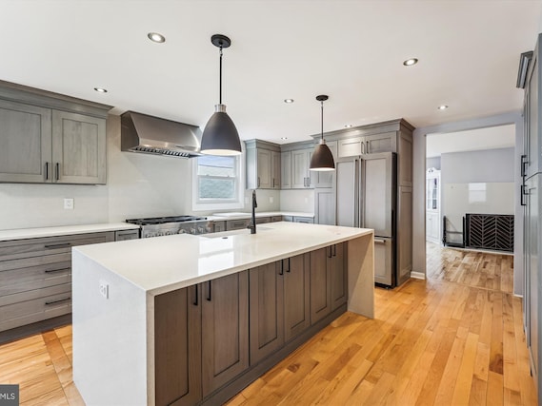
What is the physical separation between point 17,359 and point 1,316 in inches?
17.9

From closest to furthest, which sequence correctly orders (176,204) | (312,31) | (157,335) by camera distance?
(157,335)
(312,31)
(176,204)

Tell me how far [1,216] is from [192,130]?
7.68 feet

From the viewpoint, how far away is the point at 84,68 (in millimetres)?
2214

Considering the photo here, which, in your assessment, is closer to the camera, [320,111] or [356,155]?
[320,111]

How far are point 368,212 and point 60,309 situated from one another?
3842 mm

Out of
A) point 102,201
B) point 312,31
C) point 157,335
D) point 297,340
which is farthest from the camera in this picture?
point 102,201

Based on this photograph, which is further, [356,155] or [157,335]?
[356,155]

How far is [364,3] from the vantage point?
1.56 m

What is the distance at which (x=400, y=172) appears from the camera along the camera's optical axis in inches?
156

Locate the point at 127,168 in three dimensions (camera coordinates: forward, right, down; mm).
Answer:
(3531, -1910, -455)

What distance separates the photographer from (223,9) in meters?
1.57

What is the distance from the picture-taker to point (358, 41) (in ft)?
6.35

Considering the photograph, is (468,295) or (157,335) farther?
(468,295)

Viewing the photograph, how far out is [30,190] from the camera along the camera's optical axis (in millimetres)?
2768

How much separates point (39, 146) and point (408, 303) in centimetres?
439

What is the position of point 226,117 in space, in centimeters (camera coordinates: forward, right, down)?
(185, -31, -58)

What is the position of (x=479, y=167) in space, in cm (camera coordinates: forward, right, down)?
(678, 496, -84)

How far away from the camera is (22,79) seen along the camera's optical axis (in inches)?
91.9

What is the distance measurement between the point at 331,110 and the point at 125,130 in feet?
8.60

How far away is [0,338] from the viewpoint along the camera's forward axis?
2.30m

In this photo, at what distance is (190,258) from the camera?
1556mm

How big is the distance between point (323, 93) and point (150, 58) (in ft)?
5.53
